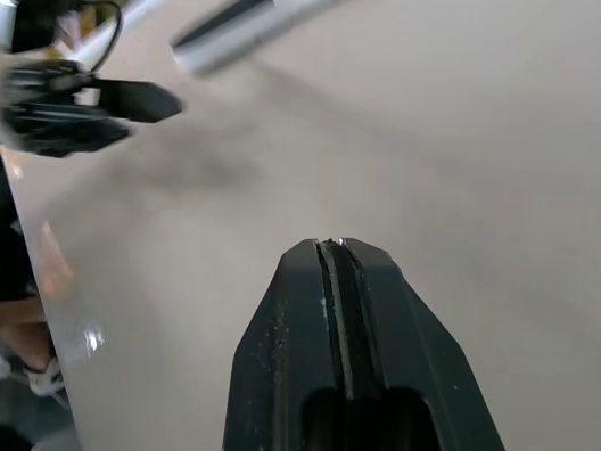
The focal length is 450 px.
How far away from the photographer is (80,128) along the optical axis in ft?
1.026

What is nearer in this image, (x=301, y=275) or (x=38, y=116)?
(x=301, y=275)

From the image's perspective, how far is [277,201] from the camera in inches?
10.40

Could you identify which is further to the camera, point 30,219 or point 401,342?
point 30,219

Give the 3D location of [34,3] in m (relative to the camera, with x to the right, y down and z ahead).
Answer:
(-0.174, -0.145, 0.281)

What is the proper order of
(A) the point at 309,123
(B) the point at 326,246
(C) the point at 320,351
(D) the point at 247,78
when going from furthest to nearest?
(D) the point at 247,78
(A) the point at 309,123
(B) the point at 326,246
(C) the point at 320,351

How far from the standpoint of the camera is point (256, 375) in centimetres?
6.2

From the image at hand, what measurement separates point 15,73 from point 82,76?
0.042m

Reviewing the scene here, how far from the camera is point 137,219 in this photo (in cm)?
32.7

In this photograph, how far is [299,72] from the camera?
355 millimetres

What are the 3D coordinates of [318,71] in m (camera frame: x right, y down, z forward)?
(0.014, -0.120, 0.344)

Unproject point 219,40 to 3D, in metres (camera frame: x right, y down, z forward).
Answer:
(-0.079, -0.179, 0.425)

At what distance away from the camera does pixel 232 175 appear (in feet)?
0.998

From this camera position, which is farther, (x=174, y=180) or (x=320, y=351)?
(x=174, y=180)

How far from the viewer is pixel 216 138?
1.142 ft

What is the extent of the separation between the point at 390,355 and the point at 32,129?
335 mm

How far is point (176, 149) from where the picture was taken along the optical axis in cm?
36.7

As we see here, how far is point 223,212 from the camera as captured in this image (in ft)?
0.924

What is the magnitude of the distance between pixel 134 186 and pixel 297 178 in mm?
163

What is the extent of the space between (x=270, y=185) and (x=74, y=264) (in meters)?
0.166

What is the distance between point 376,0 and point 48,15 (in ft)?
0.838

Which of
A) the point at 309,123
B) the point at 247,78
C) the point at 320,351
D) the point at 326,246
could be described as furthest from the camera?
the point at 247,78

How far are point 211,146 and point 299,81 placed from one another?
0.086 m
